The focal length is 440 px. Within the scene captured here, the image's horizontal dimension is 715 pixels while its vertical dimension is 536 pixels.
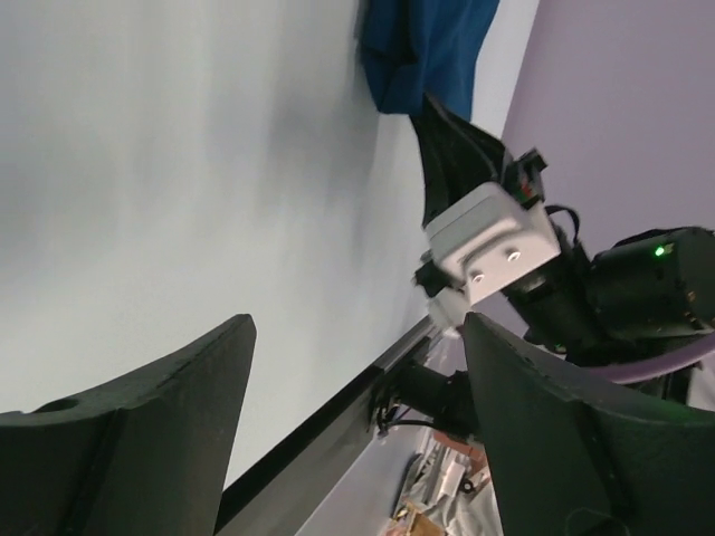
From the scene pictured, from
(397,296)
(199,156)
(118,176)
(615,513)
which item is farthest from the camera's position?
(397,296)

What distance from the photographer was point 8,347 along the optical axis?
0.15 m

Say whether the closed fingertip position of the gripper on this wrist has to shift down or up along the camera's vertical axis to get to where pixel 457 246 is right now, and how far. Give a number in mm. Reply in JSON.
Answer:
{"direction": "up", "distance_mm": 30}

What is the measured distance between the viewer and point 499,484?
0.365 ft

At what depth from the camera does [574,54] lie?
0.70 metres

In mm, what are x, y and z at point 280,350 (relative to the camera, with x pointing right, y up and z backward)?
(-59, -57, -319)

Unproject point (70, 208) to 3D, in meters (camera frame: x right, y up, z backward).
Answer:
(-0.104, 0.023, -0.154)

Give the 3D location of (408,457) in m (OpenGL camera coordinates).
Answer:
(0.101, -0.399, -0.933)

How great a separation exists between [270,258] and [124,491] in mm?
206

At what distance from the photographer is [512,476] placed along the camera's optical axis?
0.10 meters

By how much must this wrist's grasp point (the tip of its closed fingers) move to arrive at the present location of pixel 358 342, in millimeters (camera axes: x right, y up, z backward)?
(-2, -56, -304)

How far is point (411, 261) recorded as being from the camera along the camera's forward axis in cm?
52.4

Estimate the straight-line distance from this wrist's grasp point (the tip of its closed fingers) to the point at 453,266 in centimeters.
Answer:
8.0

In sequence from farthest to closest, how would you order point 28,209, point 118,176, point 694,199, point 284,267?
point 694,199 > point 284,267 > point 118,176 > point 28,209

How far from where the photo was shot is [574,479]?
0.238 ft

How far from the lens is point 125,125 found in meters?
0.16

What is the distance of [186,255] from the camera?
0.684 feet

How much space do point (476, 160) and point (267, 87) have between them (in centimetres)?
13.9

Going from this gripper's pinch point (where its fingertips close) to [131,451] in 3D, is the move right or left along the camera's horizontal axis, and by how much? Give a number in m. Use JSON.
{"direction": "left", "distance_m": 0.036}

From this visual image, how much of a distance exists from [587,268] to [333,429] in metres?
0.31

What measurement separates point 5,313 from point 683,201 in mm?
834

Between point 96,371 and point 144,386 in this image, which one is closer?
point 144,386

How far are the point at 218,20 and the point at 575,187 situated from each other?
0.71m

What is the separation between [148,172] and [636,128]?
0.76 meters

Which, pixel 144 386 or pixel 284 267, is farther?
pixel 284 267

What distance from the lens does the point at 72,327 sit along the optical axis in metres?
0.17
